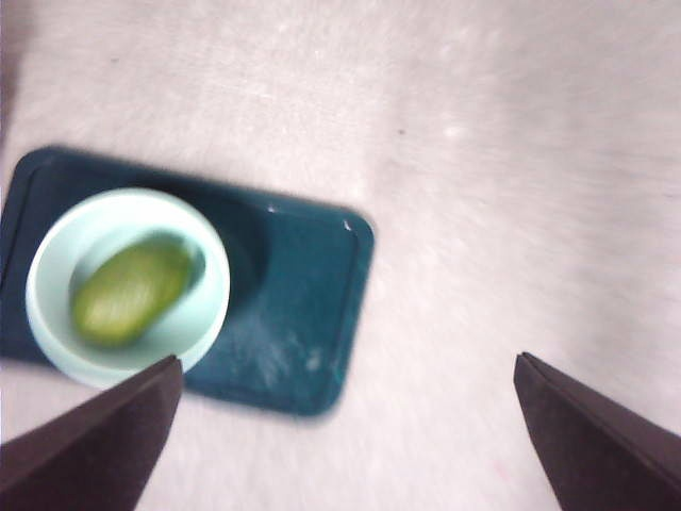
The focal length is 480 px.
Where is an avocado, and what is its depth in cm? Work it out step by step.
Location: (135, 286)
Opposite edges: (105, 261), (157, 317)
Size in the image = √((157 − 105)² + (317 − 261)²) = 76 px
Real size ≈ 4.8 cm
Distance from the camera = focal length × real size / size in the image = 480 × 4.8 / 76 = 30.3 cm
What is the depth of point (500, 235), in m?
0.38
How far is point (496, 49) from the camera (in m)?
0.38
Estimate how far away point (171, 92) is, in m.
0.36
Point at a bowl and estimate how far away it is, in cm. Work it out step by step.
Location: (114, 218)
Opposite edges: (26, 306), (227, 264)
Size in the image = √((227 − 26)² + (306 − 264)²) = 205 px
Real size ≈ 12.0 cm
Distance from the camera = focal length × real size / size in the image = 480 × 12.0 / 205 = 28.1 cm
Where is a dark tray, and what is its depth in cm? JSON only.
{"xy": [299, 256], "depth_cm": 36.1}
